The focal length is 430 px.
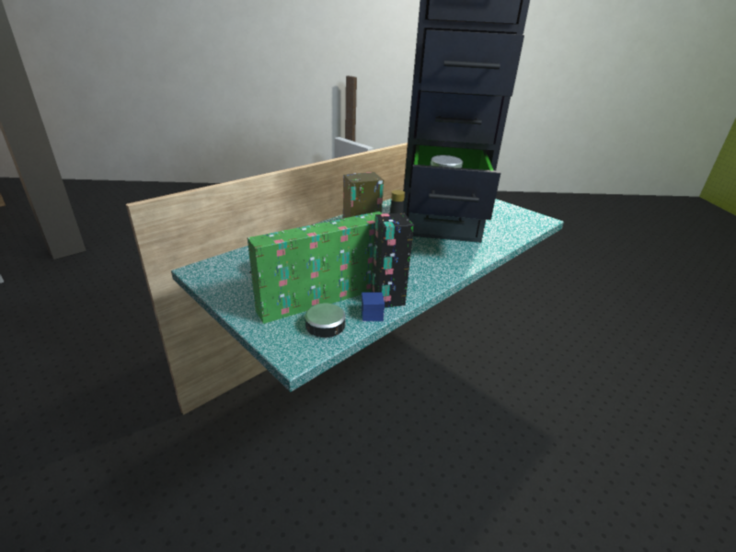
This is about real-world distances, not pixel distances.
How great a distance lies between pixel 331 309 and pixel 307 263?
0.362 feet

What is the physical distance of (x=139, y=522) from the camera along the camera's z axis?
1.230 metres

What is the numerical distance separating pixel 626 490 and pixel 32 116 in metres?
2.997

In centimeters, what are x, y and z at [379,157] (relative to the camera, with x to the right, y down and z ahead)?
(4.7, -47.8, 173.7)

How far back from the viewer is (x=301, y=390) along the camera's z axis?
1684 millimetres

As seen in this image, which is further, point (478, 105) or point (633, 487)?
point (633, 487)

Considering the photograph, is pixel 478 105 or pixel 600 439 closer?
pixel 478 105

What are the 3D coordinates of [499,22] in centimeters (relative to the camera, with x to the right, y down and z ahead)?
(30.6, -59.1, 100.1)

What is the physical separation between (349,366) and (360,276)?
2.937 feet

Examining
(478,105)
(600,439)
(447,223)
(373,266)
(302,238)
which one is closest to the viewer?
(302,238)

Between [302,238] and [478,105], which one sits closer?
[302,238]

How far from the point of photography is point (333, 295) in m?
0.987

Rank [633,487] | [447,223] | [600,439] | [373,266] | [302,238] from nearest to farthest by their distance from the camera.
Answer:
[302,238] → [373,266] → [447,223] → [633,487] → [600,439]

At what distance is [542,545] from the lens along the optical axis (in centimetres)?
122.2

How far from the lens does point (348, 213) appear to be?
123.8cm

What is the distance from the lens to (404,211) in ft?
4.204

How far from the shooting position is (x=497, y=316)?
7.108 feet

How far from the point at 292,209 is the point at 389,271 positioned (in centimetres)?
70.8

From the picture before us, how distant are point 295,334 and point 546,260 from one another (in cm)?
221.5

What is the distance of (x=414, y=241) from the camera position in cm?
129.2

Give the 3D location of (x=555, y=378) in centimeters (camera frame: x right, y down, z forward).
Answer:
(78.5, 43.0, 180.0)

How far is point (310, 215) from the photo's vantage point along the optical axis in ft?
5.260

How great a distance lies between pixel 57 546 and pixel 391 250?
3.993 feet
